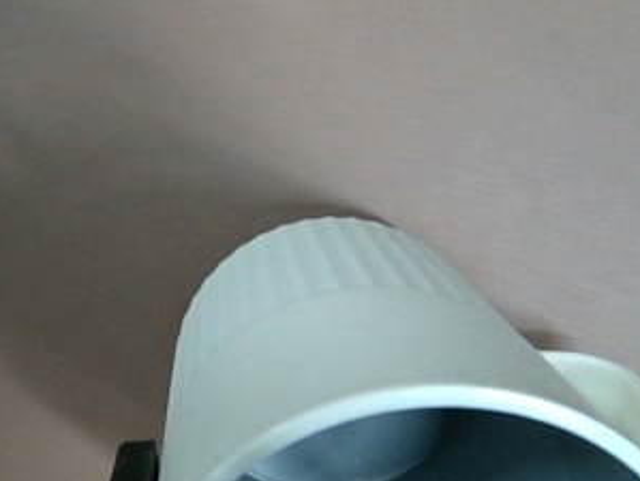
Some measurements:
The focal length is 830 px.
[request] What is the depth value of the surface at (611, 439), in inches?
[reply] 4.7 in
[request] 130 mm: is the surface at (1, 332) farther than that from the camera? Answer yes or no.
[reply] Yes
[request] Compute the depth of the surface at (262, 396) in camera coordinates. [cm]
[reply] 12.3 cm
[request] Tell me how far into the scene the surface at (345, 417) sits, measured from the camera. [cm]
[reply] 11.4 cm
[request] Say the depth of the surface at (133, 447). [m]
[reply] 0.157 m
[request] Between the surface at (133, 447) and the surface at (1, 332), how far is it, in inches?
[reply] 2.9 in
